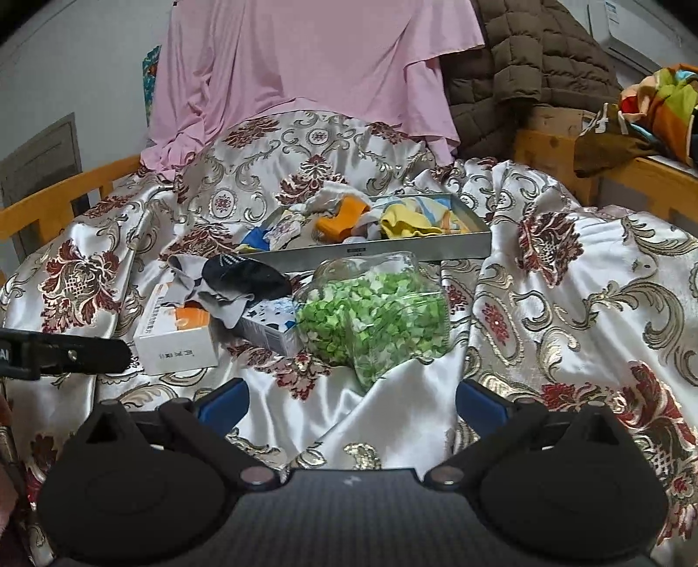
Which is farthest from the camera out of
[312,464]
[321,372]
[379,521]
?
[321,372]

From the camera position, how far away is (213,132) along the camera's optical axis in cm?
97.3

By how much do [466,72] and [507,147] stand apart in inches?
9.99

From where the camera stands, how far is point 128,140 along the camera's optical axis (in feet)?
3.522

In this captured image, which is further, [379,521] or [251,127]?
[251,127]

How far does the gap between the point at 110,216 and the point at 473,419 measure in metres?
0.626

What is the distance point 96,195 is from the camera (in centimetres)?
66.5

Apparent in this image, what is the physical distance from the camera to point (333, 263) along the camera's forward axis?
36.2cm

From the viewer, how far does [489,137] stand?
0.718 metres

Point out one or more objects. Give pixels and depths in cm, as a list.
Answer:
- metal tray (436, 247): 40.8 cm
- grey sock (217, 305): 30.8 cm
- dark striped sock (246, 274): 32.1 cm

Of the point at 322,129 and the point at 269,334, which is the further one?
the point at 322,129

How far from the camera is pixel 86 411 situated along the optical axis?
19.2 centimetres

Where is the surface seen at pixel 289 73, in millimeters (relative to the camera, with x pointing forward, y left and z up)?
(916, 222, 811)

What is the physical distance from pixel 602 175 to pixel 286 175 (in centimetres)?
65.6

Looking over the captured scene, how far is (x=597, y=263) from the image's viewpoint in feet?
0.936

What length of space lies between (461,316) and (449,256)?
0.446ft

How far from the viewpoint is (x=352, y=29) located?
862mm

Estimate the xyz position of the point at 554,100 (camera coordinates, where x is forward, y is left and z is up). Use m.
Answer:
(0.574, -0.505, 0.509)
